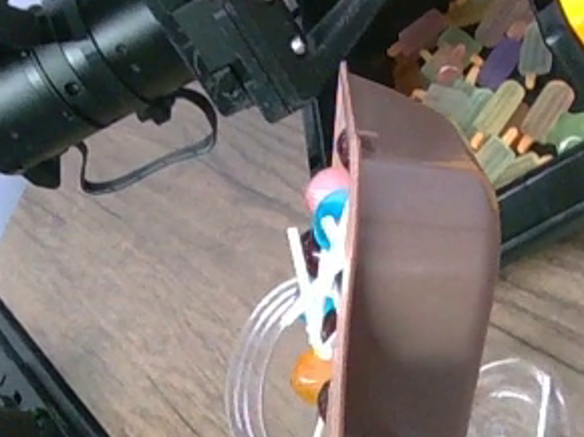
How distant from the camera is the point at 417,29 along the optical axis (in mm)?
418

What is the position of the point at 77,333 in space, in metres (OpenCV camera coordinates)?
(-0.156, 0.084, 0.586)

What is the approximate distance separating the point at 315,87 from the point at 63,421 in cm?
36.6

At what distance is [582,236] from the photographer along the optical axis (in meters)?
0.316

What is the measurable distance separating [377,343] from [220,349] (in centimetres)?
36.0

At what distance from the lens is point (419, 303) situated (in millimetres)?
109

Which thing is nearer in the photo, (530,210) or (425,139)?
(425,139)

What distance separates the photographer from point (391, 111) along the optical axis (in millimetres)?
138

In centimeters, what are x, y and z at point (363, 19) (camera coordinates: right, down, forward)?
(2.5, -6.8, 27.1)

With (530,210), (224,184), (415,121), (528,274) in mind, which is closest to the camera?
(415,121)

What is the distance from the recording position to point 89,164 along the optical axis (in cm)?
67.0

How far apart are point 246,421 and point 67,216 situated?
0.312 meters

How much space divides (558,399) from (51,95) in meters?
0.228

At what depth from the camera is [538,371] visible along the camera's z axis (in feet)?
1.013

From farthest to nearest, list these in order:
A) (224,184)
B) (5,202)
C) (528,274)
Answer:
(5,202) → (224,184) → (528,274)

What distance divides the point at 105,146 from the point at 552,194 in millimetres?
450

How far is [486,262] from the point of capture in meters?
0.110

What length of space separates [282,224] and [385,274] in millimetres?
352

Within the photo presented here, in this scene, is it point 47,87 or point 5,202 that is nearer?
point 47,87

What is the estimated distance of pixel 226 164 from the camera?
1.719 feet

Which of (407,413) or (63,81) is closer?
(407,413)

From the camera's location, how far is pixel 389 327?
4.27 inches

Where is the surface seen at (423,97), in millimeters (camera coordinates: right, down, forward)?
(68, -61, 398)
